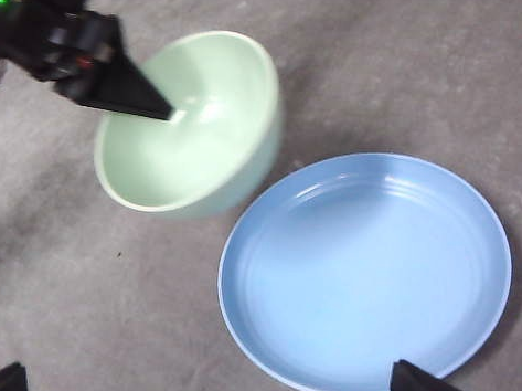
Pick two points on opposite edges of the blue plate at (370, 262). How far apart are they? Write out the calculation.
Real span ≈ 19.6 cm
Opposite edges: (228, 325), (500, 225)
Apparent span = sqrt((500 - 228)^2 + (325 - 225)^2) = 290 px
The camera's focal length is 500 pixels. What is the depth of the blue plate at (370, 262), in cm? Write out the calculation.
Depth = focal length * real span / apparent span = 500 * 19.6 / 290 = 33.8 cm
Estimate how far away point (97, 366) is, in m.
0.42
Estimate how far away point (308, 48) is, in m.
0.53
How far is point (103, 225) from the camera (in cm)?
50.9
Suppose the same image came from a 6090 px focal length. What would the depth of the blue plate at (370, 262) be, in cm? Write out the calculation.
Depth = focal length * real span / apparent span = 6090 * 19.6 / 290 = 411.6 cm
